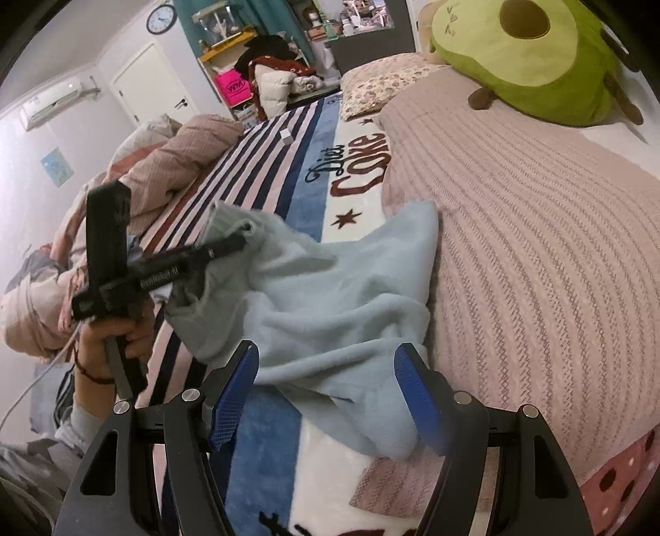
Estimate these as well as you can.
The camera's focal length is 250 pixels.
Prompt: checking depth order, pixel (517,196) or pixel (158,103) nearer the camera?
Response: pixel (517,196)

Prompt: Work out whether pixel (483,395) or pixel (334,498) is the more distant one.
Response: pixel (334,498)

Prompt: What's the z-distance of the pink knit cover @ (536,248) from the camera? I need it in cm. Digits only.
Response: 10.8

Prompt: Can you tell me whether pixel (117,383) or pixel (177,95) is closer to the camera?
Response: pixel (117,383)

Prompt: Find the distance between pixel (117,383) and the pink knit cover @ (536,248). I need it in cm. Digits only.
Response: 35.9

Prompt: From this vantage point, how far off is pixel (156,207)? I need it in cm. Digits only.
Response: 69.5

